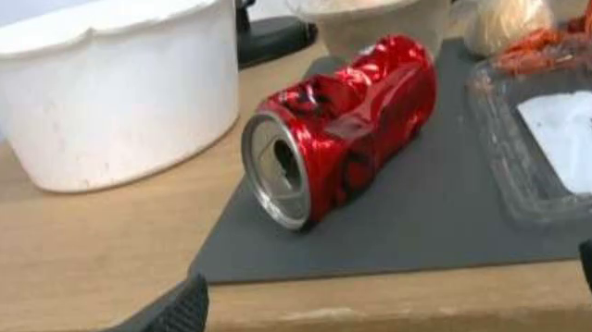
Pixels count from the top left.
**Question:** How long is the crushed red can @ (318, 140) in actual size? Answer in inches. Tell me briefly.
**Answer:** Along its longest axis, the crushed red can @ (318, 140) measures 5.5 in.

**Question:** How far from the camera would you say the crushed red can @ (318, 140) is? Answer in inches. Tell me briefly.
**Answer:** The camera is separated from the crushed red can @ (318, 140) by 9.6 in.

